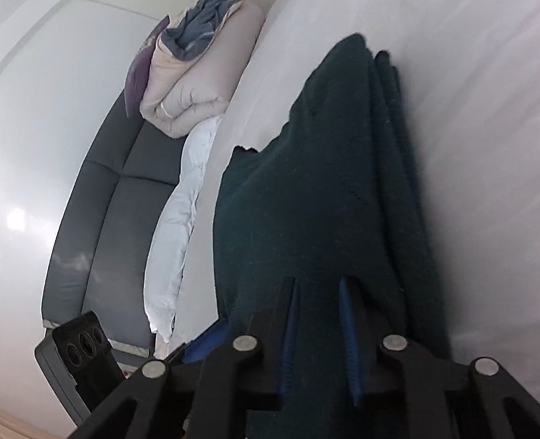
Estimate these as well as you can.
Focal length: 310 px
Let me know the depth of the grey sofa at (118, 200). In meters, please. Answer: 1.542 meters
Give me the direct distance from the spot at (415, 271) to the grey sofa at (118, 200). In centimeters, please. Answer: 169.7 centimeters
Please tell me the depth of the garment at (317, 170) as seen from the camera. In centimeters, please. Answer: 15.9 centimeters
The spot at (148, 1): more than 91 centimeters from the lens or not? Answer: Yes
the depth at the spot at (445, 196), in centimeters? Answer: 11.8 centimeters
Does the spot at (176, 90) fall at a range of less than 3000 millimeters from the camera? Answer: Yes
